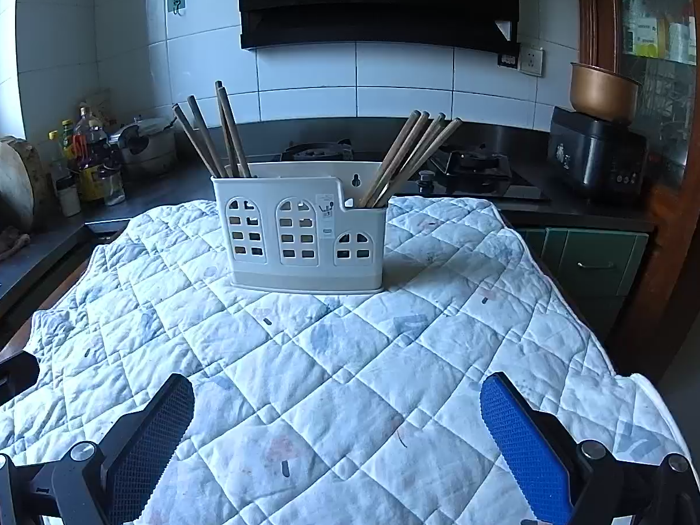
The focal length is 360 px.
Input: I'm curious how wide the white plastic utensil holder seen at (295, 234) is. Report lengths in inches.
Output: It measures about 7.3 inches.
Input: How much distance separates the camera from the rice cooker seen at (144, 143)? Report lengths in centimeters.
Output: 92.3 centimeters or so.
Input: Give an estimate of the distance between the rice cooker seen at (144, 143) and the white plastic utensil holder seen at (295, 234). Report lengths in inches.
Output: approx 33.0 inches
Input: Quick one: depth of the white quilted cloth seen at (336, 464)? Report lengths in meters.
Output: Maybe 0.238 meters.
